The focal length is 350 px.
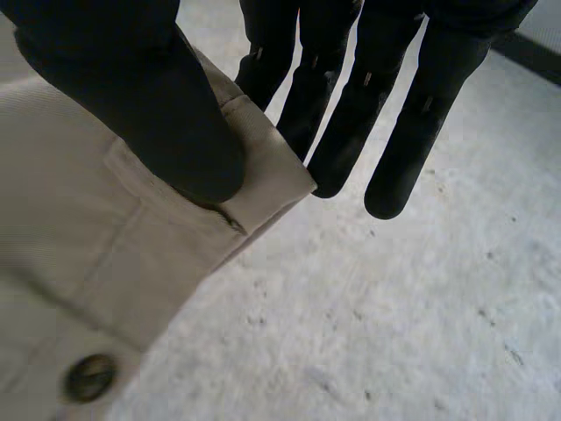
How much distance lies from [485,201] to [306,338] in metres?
0.476

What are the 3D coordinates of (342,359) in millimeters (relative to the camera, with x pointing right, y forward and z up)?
(93, 491, -216)

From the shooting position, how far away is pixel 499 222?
67.2 cm

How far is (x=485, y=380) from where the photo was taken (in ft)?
1.656

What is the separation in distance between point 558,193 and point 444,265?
38.0 cm

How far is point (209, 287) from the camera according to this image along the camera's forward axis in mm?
520

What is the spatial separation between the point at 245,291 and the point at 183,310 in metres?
0.093

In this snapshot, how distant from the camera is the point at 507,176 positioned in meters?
0.751

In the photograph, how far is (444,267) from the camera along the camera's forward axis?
0.596 m

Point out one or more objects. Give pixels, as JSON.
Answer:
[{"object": "dark button", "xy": [90, 378]}, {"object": "garment", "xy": [71, 264]}]

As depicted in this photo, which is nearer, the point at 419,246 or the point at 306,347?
the point at 306,347

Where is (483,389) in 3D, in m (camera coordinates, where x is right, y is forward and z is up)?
(0.299, 0.497, -0.265)

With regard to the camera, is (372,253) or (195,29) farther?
(195,29)

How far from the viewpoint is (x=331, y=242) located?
0.588m

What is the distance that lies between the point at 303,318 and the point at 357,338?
8.4 cm

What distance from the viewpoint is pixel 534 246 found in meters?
0.655

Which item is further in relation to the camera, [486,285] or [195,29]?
[195,29]

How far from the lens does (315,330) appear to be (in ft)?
1.659
